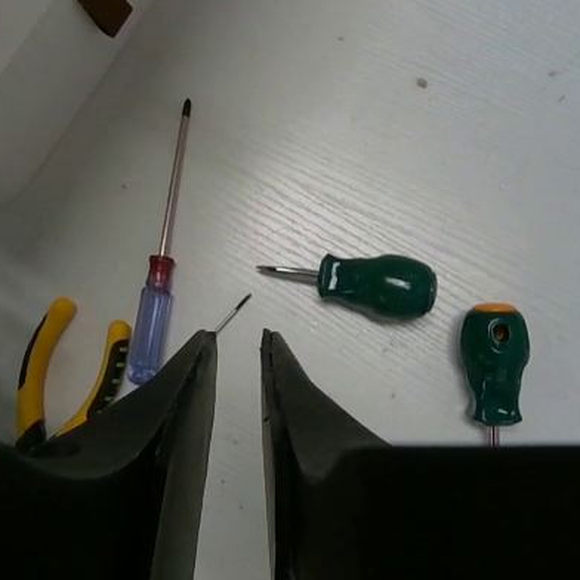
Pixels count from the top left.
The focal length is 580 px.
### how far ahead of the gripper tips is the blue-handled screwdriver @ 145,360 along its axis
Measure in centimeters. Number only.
8.9

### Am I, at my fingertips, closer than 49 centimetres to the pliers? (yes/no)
Yes.

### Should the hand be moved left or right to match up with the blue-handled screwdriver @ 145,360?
left

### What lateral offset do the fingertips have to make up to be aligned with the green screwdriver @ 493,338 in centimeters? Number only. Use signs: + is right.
+12.0

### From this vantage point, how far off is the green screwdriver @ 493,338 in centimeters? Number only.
28.5

